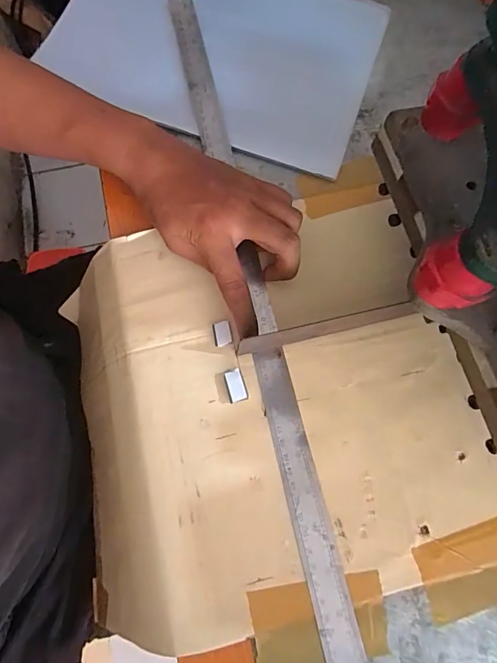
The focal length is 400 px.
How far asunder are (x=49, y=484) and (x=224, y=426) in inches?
6.11

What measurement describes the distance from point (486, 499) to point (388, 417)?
8.5 cm

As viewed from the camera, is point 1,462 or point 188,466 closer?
point 1,462

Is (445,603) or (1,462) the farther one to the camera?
(445,603)

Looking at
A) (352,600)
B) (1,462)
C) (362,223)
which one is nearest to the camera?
(1,462)

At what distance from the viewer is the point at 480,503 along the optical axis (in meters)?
0.31

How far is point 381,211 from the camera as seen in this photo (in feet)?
1.18

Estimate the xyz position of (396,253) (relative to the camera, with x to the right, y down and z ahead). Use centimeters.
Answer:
(12.8, -6.9, 35.1)

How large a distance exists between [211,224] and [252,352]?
10.4 cm

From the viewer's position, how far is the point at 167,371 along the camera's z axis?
31.8 cm

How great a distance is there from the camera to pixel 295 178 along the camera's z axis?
0.37 meters

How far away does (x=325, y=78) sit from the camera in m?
0.38

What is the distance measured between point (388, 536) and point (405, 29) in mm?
511

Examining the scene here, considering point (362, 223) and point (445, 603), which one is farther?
point (362, 223)

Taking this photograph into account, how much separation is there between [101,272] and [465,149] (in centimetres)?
29.9

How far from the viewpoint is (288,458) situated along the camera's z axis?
1.007ft

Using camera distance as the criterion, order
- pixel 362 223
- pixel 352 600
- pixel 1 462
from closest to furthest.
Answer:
pixel 1 462 → pixel 352 600 → pixel 362 223

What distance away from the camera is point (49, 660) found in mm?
396

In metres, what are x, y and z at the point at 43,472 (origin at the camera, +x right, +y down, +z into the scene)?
(-0.159, 0.108, 0.318)

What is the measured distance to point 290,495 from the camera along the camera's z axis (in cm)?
30.1

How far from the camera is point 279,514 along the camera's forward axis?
0.978 feet

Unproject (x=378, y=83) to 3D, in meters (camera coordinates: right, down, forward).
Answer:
(0.137, -0.264, 0.412)

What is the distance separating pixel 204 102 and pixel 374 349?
279 mm
